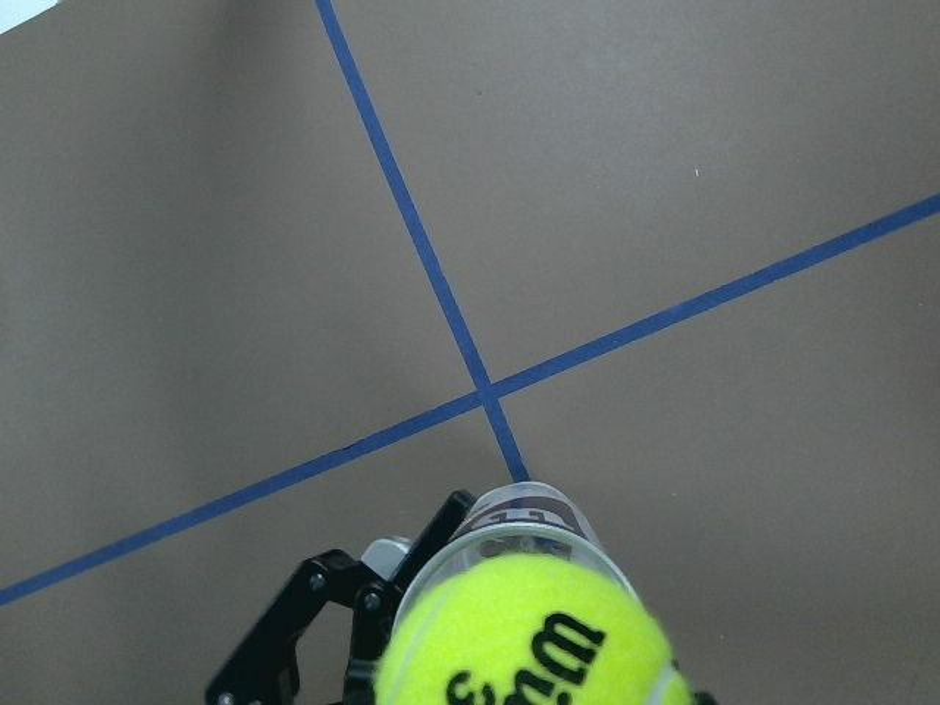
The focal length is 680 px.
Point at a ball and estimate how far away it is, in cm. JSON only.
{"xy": [526, 627], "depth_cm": 12.9}
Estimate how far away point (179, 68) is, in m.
0.490
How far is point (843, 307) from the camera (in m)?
0.398
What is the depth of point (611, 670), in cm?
12.5
